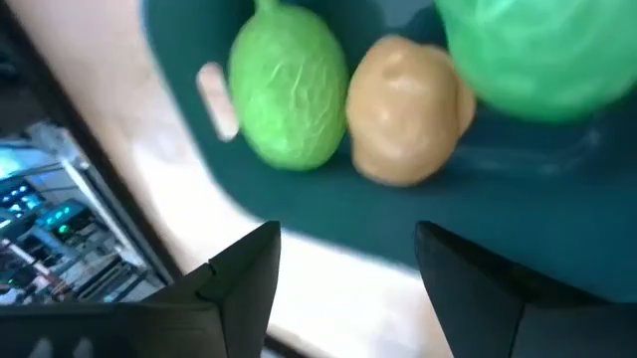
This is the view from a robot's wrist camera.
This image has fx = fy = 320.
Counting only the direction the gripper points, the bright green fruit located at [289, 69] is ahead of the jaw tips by 1.8 centimetres.
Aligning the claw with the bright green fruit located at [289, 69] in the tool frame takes 2.1 centimetres left and 5.4 centimetres up.
